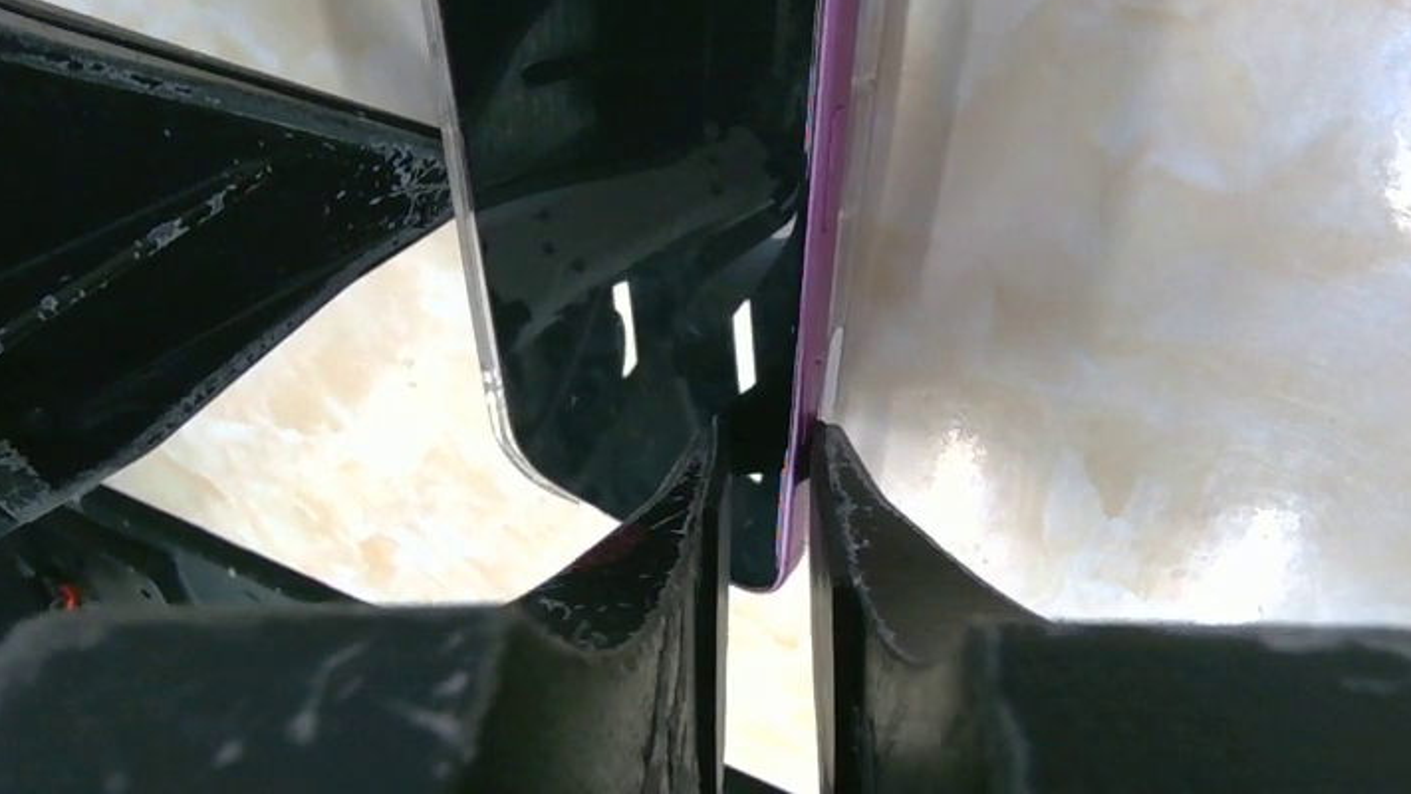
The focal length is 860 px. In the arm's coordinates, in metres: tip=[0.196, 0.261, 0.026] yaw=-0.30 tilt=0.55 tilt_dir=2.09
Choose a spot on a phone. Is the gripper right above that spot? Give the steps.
Phone: at (641, 34)
Going straight down, the gripper lands at: (809, 397)
Error right in the image ≈ -0.022 m
Error up in the image ≈ 0.067 m
Image right, in the arm's axes = (cos(yaw), sin(yaw)) = (cos(-0.30), sin(-0.30)) = (0.955, -0.296)
Image up, in the arm's axes = (-sin(yaw), cos(yaw)) = (0.296, 0.955)
Move = error right × image right + error up × image up = -0.022 × (0.955, -0.296) + 0.067 × (0.296, 0.955) = (-0.001, 0.070) m
Goal = tip + move = (0.196, 0.261) + (-0.001, 0.070) = (0.195, 0.331) m
Distance to move = √((-0.001)² + 0.070²) = 0.070 m
Lined up (within 0.02 m)? 0.070 ≥ 0.02, so no
